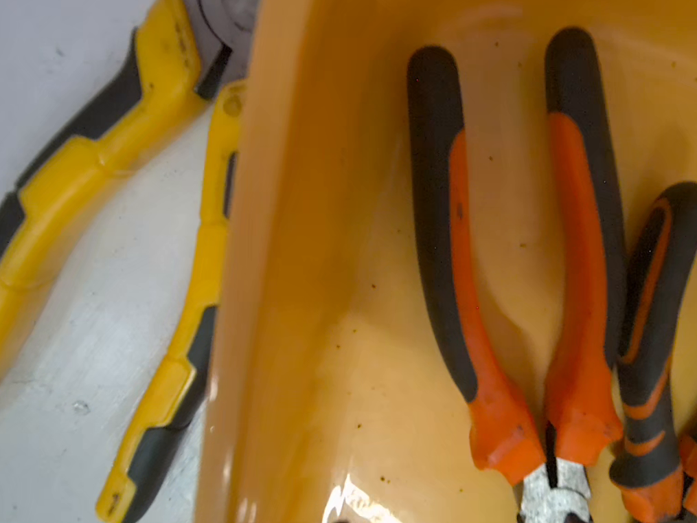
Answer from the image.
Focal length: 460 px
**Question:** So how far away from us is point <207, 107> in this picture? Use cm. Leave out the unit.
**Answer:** 12.2

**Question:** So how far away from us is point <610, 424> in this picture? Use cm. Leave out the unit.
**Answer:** 11.2

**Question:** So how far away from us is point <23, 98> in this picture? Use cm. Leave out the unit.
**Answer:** 13.3

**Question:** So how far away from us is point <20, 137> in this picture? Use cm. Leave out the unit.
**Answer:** 13.5

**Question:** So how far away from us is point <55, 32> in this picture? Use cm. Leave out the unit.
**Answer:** 12.9

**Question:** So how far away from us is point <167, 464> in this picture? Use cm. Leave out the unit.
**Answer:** 13.7

